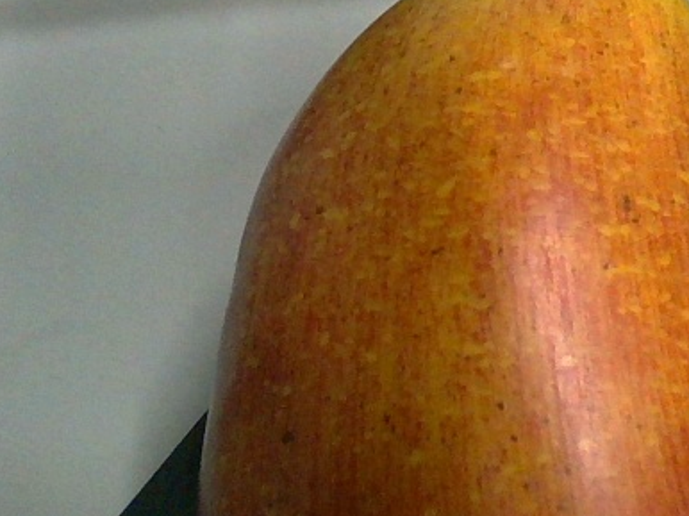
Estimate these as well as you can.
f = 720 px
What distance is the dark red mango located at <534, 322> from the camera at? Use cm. about 5.6cm
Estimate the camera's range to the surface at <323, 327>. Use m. about 0.061m
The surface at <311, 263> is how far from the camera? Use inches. about 2.5in
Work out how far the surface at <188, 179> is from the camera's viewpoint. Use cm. about 17.2cm
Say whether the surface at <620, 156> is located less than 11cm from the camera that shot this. yep
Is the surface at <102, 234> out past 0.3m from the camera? nope
